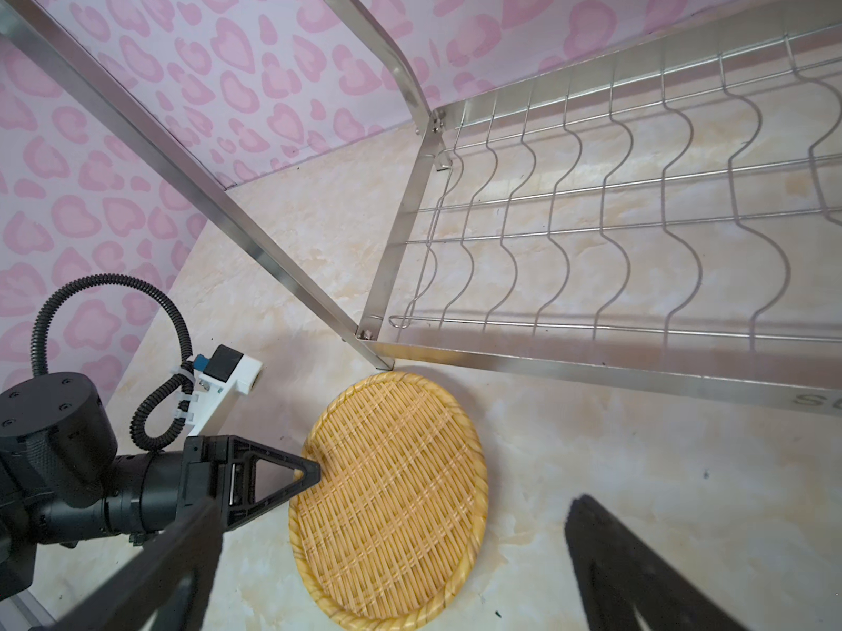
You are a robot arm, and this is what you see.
How far is the dish rack at <651, 233> beyond where the jaws currently end, along the gripper axis?
around 0.233 m
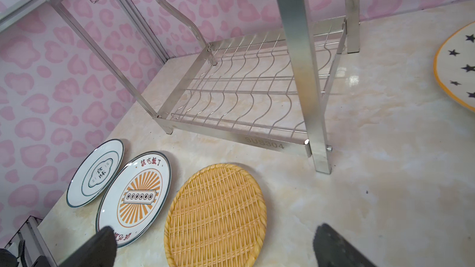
How far is the yellow woven plate at <216, 220> beyond where the jaws currently end, along the gripper axis?
around 0.163 m
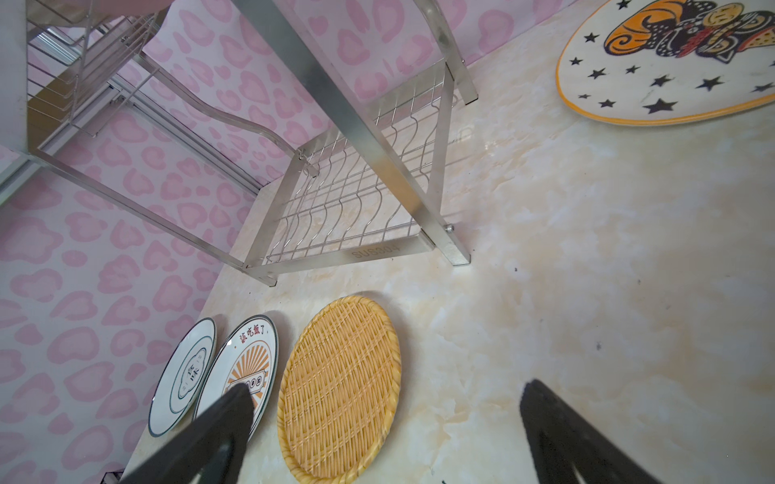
How far is the yellow woven plate at <340, 385> beyond where the jaws currently end, along the gripper axis?
around 0.143 m
